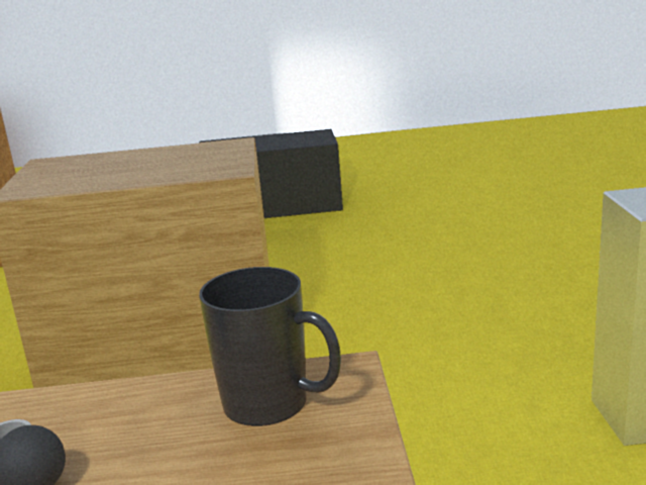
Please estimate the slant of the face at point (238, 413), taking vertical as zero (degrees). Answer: 5°
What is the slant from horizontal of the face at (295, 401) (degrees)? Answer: 85°
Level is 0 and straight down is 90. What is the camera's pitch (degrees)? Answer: 22°
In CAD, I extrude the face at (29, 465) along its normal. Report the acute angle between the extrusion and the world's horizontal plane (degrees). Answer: 25°
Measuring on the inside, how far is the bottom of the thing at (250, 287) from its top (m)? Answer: 0.11 meters
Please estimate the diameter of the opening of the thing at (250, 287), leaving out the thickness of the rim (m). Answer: 0.08 meters
